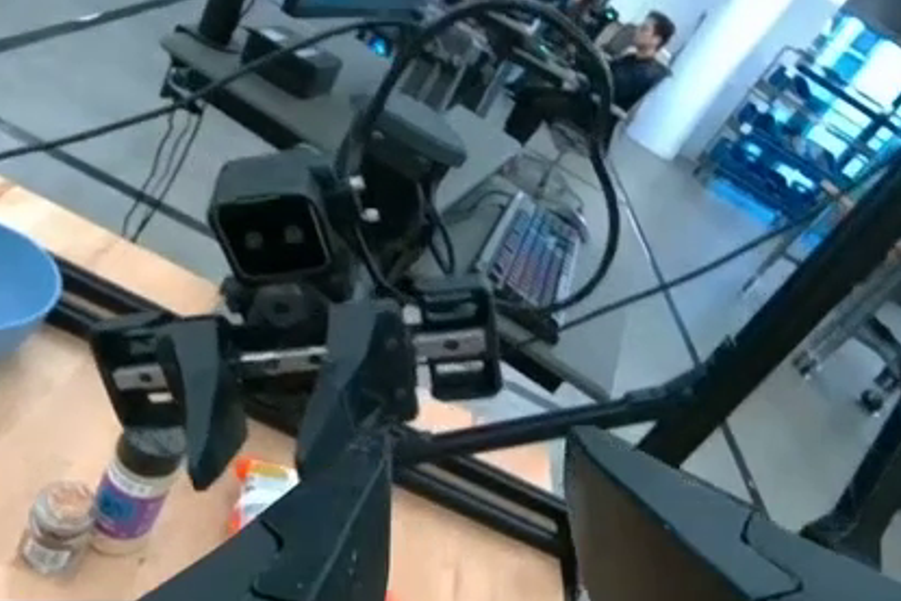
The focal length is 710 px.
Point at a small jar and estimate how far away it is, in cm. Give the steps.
Location: (133, 487)
Opposite edges: (105, 475), (163, 501)
Apparent size = sqrt((163 - 105)^2 + (501 - 475)^2) = 64 px
Physical size: about 4.2 cm
Depth = focal length * physical size / apparent size = 710 * 4.2 / 64 = 46.6 cm
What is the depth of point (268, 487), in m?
0.583
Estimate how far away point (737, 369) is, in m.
0.606
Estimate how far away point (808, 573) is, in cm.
6.1
